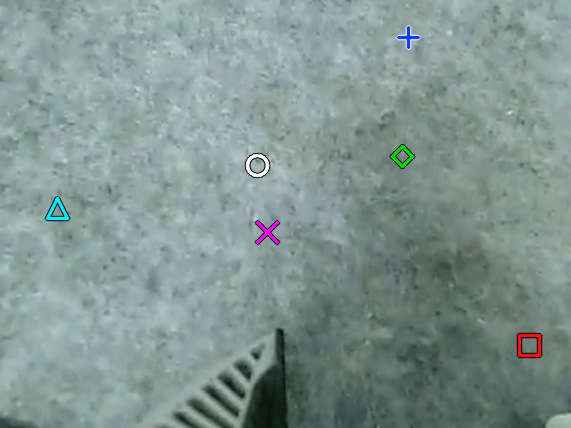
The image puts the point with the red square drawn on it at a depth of 0.166 m.
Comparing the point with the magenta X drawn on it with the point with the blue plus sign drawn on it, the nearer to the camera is the point with the magenta X drawn on it.
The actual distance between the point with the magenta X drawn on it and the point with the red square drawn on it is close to 0.075 m.
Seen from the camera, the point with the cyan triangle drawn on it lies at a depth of 0.161 m.
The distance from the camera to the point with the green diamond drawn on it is 0.180 m.
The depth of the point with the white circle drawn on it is 0.172 m.
